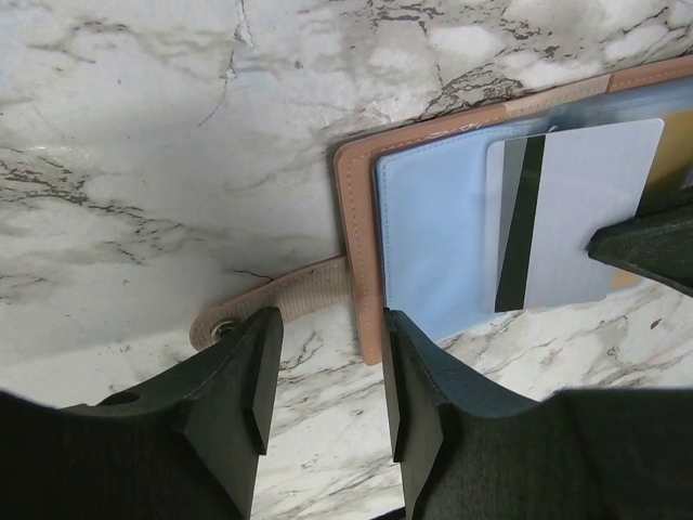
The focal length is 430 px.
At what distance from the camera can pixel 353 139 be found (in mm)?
127

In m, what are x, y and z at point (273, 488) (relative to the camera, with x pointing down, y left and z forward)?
(0.125, 0.043, 0.236)

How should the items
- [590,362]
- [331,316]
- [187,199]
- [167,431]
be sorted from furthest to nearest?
[590,362]
[331,316]
[187,199]
[167,431]

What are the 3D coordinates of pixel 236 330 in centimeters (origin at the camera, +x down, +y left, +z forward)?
(1.9, 3.2, 12.0)

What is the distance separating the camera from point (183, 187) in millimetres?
118

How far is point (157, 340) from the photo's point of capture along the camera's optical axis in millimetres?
146

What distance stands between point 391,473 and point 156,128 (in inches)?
10.05

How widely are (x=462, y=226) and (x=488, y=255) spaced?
0.070ft

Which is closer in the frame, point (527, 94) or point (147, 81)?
point (147, 81)

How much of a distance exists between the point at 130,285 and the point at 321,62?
87 millimetres

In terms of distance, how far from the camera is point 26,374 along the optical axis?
0.14 m

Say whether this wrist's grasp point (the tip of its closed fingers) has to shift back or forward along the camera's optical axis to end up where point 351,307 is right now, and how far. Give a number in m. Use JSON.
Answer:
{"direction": "forward", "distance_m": 0.020}

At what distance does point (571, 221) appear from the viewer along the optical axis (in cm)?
16.0

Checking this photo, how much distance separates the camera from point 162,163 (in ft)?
0.37

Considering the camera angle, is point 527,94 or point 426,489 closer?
point 426,489

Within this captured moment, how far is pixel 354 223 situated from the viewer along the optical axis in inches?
5.46

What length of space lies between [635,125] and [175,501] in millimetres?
163

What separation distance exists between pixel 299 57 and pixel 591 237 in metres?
0.13

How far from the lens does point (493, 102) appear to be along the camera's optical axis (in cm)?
13.6

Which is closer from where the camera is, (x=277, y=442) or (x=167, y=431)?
(x=167, y=431)

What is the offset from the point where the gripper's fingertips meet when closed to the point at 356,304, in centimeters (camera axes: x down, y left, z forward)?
(-0.4, -0.9, 1.2)

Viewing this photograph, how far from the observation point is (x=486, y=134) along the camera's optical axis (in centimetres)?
13.4

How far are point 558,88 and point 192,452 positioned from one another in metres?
0.15

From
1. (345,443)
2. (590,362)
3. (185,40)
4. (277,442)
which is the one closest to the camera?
(185,40)

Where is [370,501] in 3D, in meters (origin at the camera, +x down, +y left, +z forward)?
(0.165, -0.015, 0.295)

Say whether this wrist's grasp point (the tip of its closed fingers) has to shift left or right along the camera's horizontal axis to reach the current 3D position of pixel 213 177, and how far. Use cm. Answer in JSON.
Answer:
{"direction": "left", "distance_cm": 3.2}

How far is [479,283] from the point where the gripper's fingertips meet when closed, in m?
0.06
